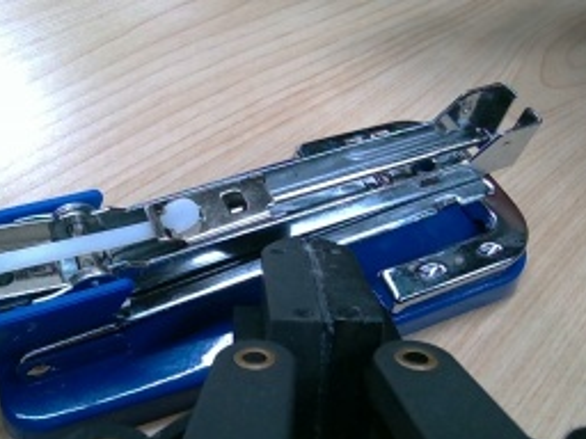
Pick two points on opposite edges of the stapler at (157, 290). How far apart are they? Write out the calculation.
True span ≈ 4.2 cm
Endpoints: (137, 207), (186, 404)
Span in pixels = √((186 − 137)² + (404 − 207)²) = 203 px
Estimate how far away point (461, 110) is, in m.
0.120
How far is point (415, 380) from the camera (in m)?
0.065
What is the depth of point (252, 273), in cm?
10.6
